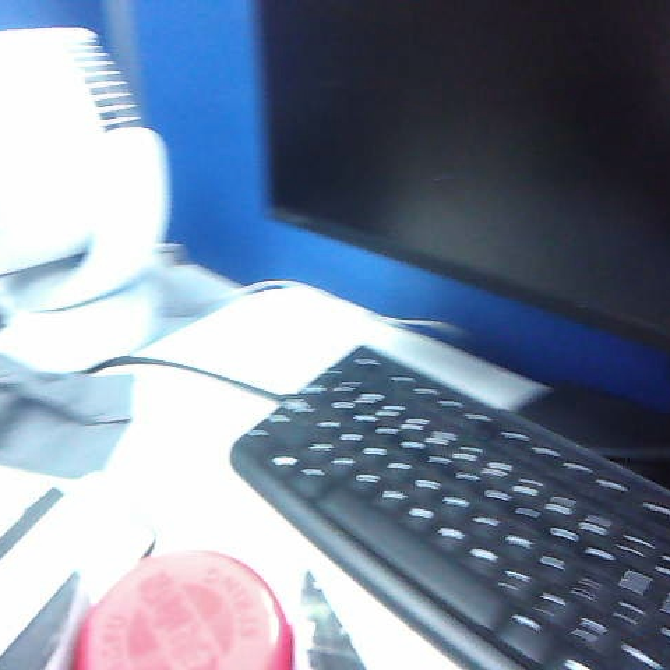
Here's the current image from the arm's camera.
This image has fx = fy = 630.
Q: Work out how far left or right the keyboard at column 493, row 503 is from the claw.
A) 5.6 inches to the right
B) 5.6 inches to the left
A: A
Q: How far do the arm's fingertips sit from the cap at column 182, row 606? Measure in inches.
A: 0.4 inches
Q: Advance the TCP 5 inches along its approach direction: would it remain short of the keyboard at column 493, row 503?
A) Yes
B) No
A: A
